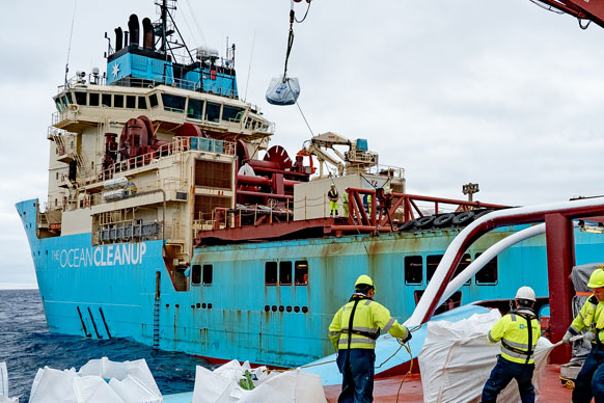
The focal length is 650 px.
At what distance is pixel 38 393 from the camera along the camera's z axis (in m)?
5.20

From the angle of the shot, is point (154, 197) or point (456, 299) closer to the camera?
point (456, 299)

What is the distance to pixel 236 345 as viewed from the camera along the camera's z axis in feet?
69.4

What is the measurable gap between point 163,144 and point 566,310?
19.2 meters

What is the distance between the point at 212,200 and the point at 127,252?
13.3 feet

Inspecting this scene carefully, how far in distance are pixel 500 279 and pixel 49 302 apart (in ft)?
78.8

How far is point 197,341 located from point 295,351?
5123 millimetres

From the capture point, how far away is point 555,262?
9.92 meters

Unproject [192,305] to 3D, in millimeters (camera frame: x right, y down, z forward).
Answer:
(-3812, 3676, 23194)

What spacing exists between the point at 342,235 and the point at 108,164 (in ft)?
46.9

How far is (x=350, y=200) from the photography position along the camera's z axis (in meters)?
19.0

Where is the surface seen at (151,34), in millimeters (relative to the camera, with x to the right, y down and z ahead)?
(-7625, -8463, 34239)

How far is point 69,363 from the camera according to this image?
73.7ft

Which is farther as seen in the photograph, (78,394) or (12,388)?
(12,388)

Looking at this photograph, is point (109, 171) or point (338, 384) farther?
point (109, 171)

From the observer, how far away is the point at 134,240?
1017 inches

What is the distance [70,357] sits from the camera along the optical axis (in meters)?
23.7

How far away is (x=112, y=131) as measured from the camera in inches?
1203

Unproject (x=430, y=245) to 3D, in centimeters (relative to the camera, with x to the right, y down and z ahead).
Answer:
(319, 110, 1593)

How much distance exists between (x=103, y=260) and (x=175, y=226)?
498cm

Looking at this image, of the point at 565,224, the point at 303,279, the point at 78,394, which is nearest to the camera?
the point at 78,394

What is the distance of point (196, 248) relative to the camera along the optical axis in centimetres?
2367

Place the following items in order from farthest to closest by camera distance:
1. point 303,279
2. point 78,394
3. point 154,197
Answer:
point 154,197
point 303,279
point 78,394
